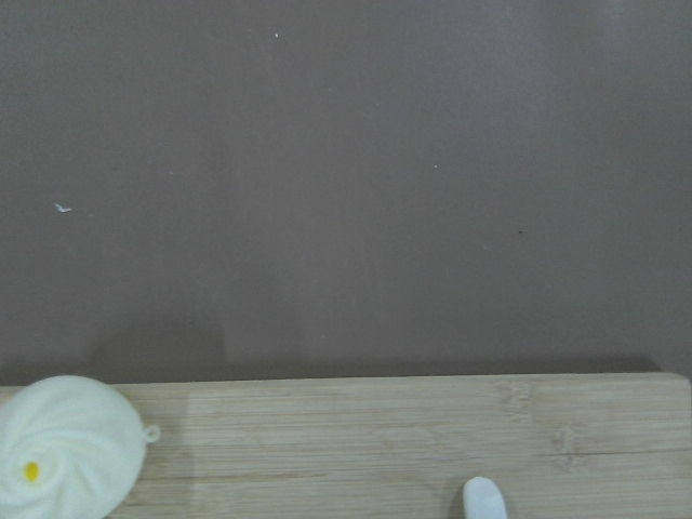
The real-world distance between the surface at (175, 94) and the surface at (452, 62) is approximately 13.8 cm.
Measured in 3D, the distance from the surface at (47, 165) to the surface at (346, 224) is 14.4 cm.
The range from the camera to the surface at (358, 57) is 25.1 cm.
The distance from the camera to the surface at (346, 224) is 24.5 cm.
